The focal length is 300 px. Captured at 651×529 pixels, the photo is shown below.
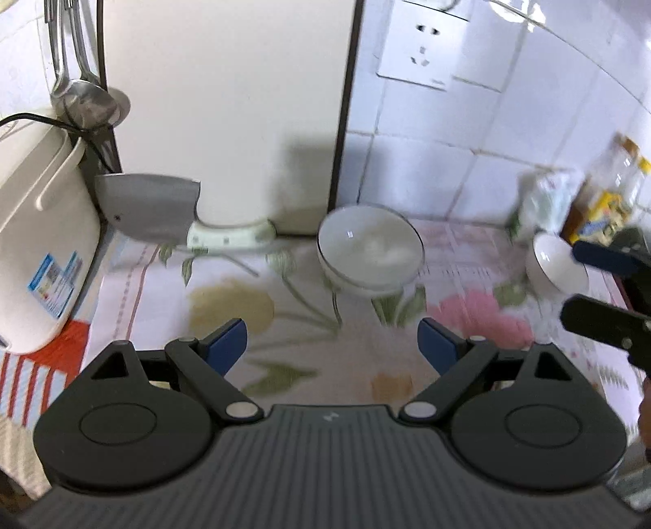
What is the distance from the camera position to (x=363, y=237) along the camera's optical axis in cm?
36.0

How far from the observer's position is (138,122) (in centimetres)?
25.9

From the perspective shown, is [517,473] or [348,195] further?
[348,195]

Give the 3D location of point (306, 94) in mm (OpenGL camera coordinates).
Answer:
(-22, 152, -263)

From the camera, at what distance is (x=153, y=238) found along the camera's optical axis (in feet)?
1.143

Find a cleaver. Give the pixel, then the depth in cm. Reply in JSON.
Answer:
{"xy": [150, 207], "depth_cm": 32.4}

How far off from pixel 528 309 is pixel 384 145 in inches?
12.02

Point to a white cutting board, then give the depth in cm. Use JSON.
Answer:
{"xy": [228, 106], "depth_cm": 26.4}

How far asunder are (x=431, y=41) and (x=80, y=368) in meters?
0.512

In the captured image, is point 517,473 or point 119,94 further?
point 119,94

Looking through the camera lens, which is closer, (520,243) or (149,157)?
(149,157)

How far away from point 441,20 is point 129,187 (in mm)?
395

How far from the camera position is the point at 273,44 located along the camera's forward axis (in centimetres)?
22.3

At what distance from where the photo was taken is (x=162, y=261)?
0.337 metres

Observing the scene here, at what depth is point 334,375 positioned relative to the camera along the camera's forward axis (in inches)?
11.29

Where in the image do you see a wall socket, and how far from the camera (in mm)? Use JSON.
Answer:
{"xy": [423, 45], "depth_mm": 248}

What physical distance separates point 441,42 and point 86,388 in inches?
14.33

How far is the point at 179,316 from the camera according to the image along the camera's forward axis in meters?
0.299

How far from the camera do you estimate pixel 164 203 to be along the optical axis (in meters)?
0.325

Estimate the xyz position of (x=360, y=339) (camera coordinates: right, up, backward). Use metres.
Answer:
(0.033, -0.091, -0.315)

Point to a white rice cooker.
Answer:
(40,244)
